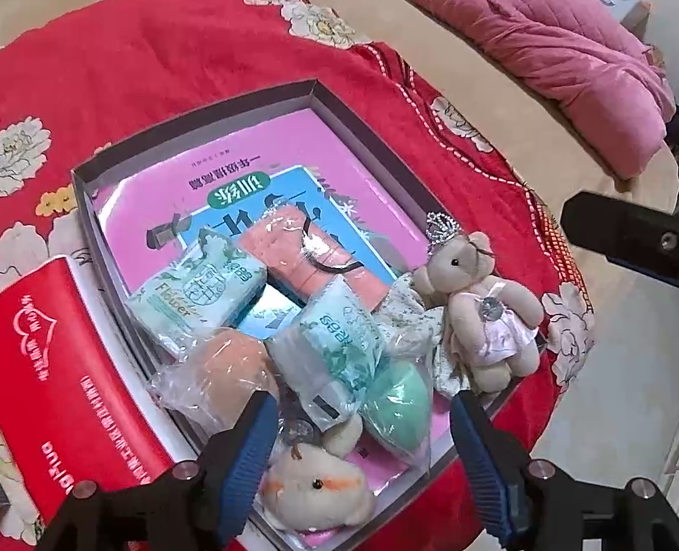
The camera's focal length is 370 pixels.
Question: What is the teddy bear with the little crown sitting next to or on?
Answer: It is resting on the right-hand edge of the shallow grey box.

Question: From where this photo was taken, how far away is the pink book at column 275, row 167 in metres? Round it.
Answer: about 0.28 m

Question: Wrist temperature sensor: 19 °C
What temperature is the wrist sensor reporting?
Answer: 19 °C

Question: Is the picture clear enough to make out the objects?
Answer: Yes, the scene is evenly lit and reasonably clear, though the image looks a little soft.

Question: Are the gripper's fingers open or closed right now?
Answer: They're open.

